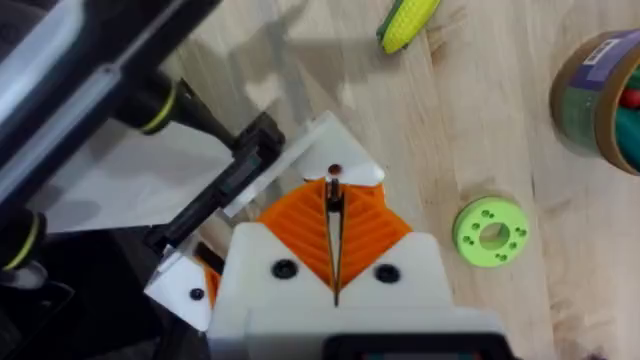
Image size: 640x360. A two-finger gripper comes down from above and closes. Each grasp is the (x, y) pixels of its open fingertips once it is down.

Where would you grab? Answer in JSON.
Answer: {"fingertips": [[446, 206], [490, 232]]}

